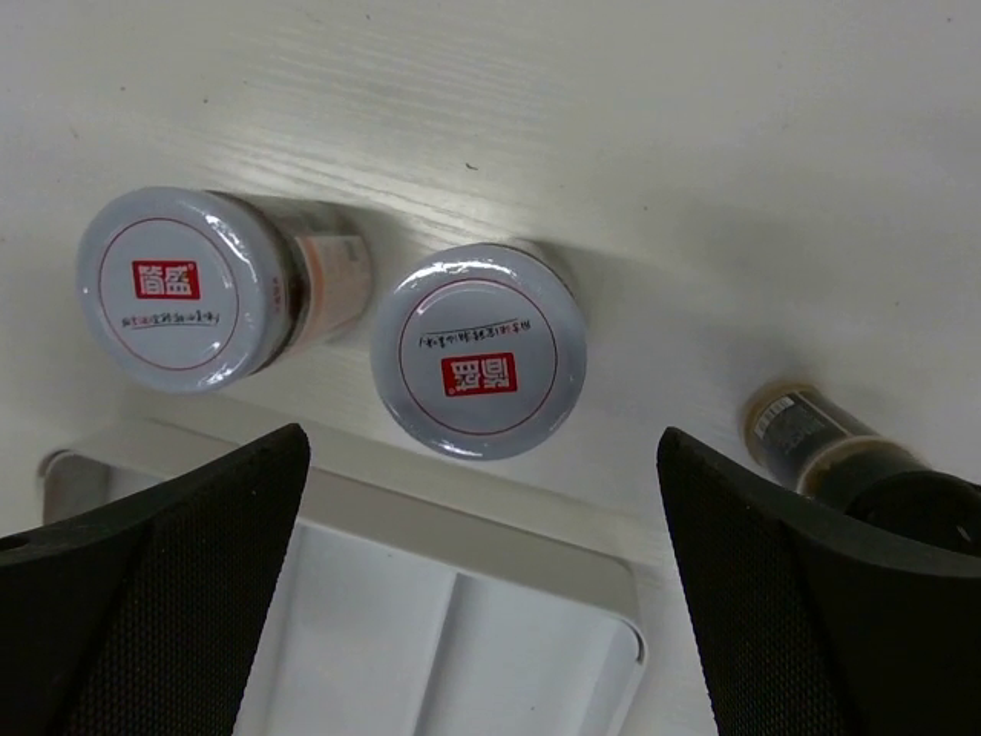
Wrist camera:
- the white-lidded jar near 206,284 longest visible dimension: 10.3 centimetres
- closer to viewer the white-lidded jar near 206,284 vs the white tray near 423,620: the white-lidded jar
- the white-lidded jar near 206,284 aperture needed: 5.6 centimetres
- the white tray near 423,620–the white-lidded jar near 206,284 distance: 19.5 centimetres
